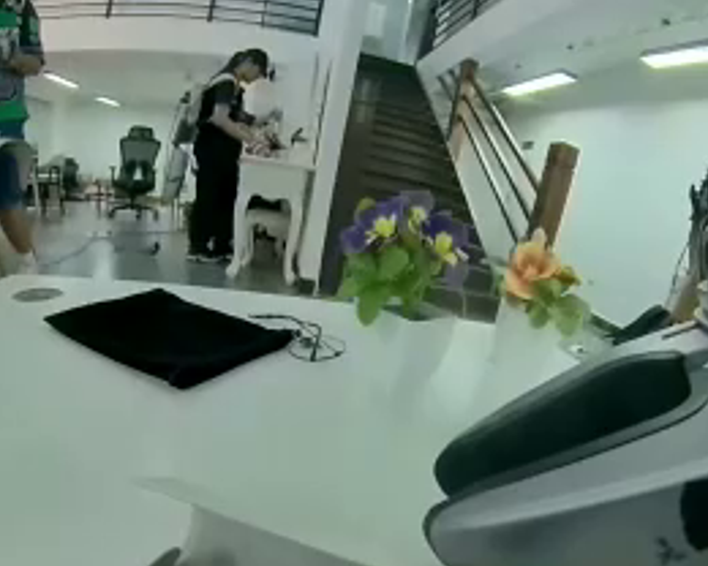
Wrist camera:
1. Which of point column 140, row 270 and point column 603, row 531 is at the front, depth-wise?
point column 603, row 531
2. Now find how far point column 374, row 96 is from the case seen at column 164, row 333.
approximately 231.3 cm
3. Camera-to-case seen at column 164, row 333 range?
approximately 35.0 cm
